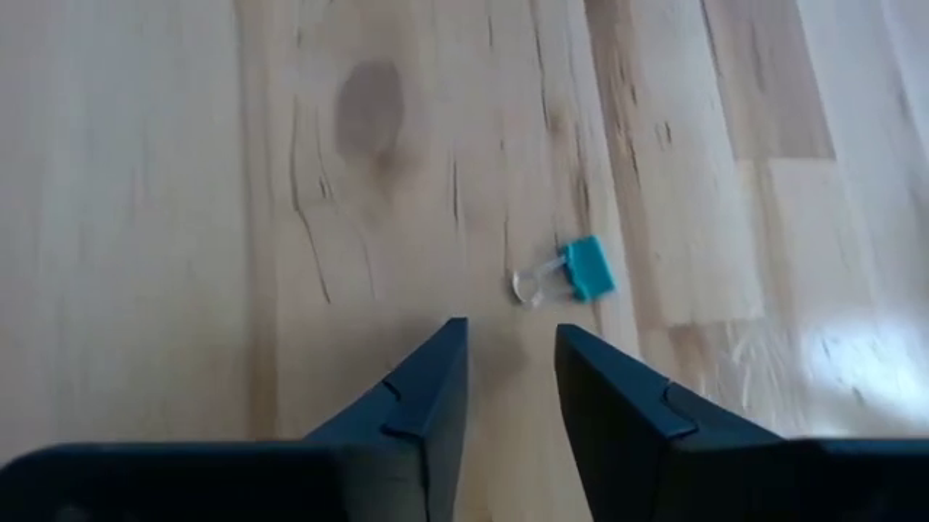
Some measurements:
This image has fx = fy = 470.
Relative to the camera, the tiny teal binder clip sits at a depth of 11.9 cm.
From the hand's current position, the tiny teal binder clip is to the right.
In the wrist camera image, the vertical offset of the tiny teal binder clip from the gripper's pointing line is 1.4 cm up.
